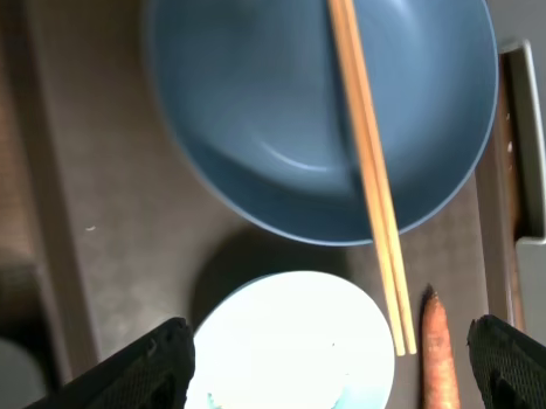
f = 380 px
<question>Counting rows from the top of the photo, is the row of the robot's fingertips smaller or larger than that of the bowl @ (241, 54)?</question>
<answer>Larger</answer>
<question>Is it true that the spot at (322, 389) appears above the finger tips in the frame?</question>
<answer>No</answer>
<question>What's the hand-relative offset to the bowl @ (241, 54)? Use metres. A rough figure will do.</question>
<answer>Left: 0.05 metres, up: 0.05 metres and forward: 0.18 metres</answer>
